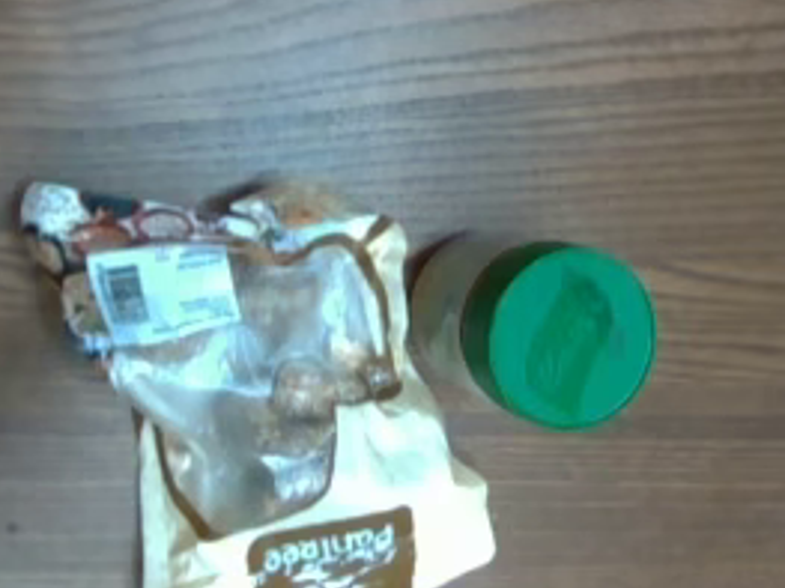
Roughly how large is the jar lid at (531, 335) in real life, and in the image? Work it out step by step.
True size ≈ 6.9 cm
Opposite edges: (464, 335), (655, 335)
Size in the image = 655 − 464 = 191 px
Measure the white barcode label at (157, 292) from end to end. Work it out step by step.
True size ≈ 4.8 cm
Opposite edges: (99, 302), (232, 280)
Size in the image = √((232 − 99)² + (302 − 280)²) = 135 px
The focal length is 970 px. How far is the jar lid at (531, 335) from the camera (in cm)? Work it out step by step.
Distance = focal length × true size / size in the image = 970 × 6.9 / 191 = 35.0 cm
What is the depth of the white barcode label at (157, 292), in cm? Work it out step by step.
Distance = focal length × true size / size in the image = 970 × 4.8 / 135 = 34.5 cm
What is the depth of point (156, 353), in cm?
36.1
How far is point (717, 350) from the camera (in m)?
0.455
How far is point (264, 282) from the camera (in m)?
0.358
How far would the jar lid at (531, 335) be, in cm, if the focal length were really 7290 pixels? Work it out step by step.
Distance = focal length × true size / size in the image = 7290 × 6.9 / 191 = 263.4 cm
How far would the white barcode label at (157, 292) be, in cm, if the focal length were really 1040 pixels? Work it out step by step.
Distance = focal length × true size / size in the image = 1040 × 4.8 / 135 = 37.0 cm
